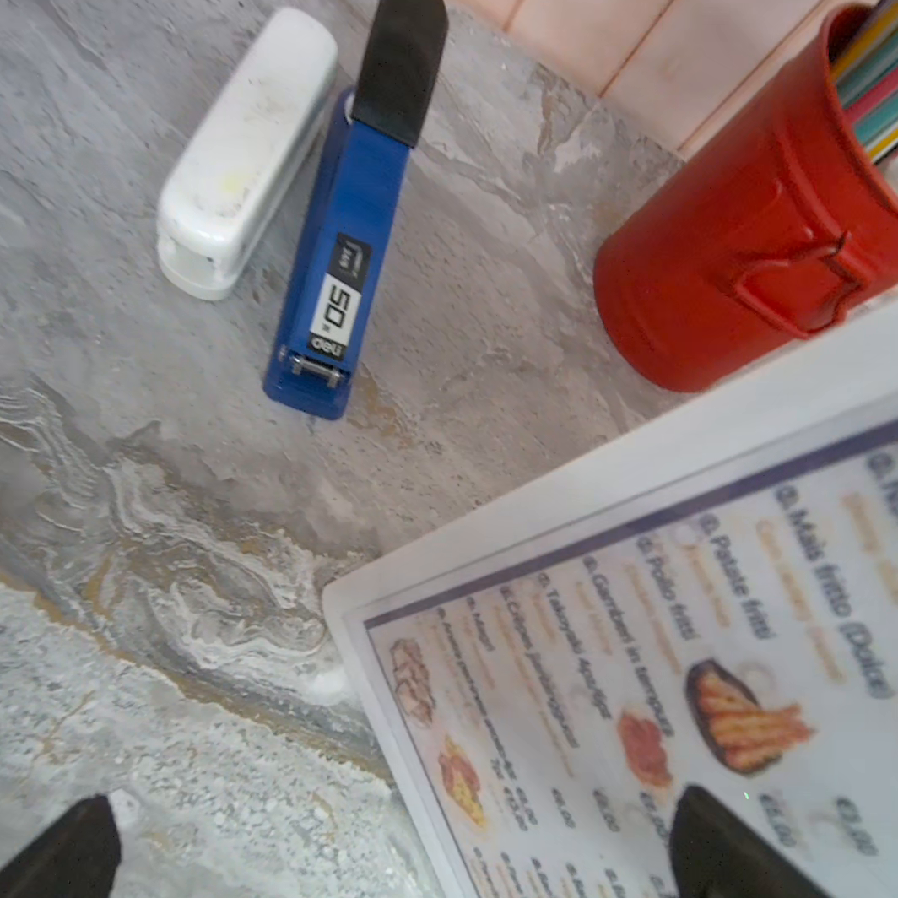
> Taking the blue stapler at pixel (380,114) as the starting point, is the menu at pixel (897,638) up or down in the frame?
down
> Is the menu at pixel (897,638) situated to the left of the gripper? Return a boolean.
False
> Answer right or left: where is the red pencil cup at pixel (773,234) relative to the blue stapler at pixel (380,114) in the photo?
right
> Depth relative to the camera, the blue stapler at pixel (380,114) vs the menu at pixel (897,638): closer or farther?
farther
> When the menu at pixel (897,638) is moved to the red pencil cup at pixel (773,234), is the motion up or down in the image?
up
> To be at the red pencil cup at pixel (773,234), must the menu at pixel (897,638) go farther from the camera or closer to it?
farther
